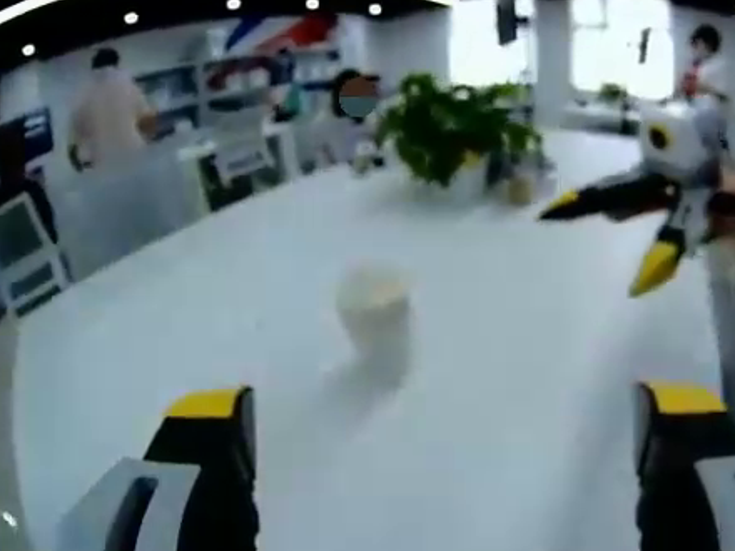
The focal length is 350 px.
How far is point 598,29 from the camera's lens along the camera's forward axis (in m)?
3.223

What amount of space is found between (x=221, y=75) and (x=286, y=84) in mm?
1724

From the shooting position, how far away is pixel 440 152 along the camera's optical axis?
712 millimetres

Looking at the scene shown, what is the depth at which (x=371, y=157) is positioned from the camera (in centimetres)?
116.8

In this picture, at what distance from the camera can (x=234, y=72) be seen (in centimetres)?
437.5

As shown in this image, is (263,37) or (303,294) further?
(263,37)

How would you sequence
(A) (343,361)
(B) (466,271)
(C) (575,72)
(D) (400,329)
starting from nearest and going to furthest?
(D) (400,329), (A) (343,361), (B) (466,271), (C) (575,72)

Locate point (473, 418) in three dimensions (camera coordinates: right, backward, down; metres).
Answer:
(0.098, -0.320, 0.143)

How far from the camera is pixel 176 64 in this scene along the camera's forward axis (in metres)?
3.729

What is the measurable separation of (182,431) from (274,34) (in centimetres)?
605.9

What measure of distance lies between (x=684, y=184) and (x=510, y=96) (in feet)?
1.828

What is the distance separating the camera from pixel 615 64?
10.825 ft

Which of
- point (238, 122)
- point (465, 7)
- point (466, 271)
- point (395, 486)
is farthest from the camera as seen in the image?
point (465, 7)

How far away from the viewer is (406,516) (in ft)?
0.802

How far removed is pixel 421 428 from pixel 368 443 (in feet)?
0.176

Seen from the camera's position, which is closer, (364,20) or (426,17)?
(426,17)

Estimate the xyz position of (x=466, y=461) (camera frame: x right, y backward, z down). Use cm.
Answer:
(8.1, -28.0, 17.0)

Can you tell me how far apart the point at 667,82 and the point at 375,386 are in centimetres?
528.8

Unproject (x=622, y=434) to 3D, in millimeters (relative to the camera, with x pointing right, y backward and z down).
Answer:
(231, -251, 163)

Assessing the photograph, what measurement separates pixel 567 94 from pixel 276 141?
401.7 cm

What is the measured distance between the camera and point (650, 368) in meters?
0.302

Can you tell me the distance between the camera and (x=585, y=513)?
7.95 inches

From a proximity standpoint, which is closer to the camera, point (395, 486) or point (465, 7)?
point (395, 486)
